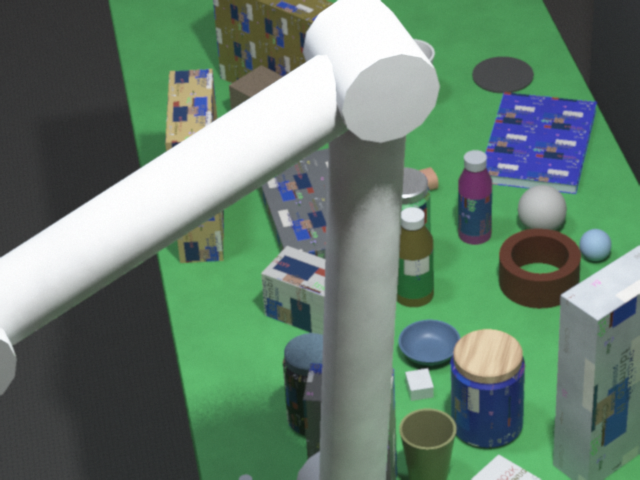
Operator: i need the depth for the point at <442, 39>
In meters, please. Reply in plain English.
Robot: It's about 2.97 meters away.
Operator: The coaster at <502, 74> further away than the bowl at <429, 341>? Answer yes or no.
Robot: Yes.
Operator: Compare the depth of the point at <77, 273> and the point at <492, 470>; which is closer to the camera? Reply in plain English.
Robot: The point at <77, 273> is nearer the lens.
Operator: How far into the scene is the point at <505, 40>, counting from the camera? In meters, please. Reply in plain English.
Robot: Its depth is about 2.96 meters.
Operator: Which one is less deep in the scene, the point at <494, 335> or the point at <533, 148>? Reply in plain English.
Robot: That's the point at <494, 335>.
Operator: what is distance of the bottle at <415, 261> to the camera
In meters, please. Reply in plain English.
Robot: That's 2.44 meters.
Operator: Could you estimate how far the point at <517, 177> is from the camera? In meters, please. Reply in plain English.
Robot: Close to 2.67 meters.
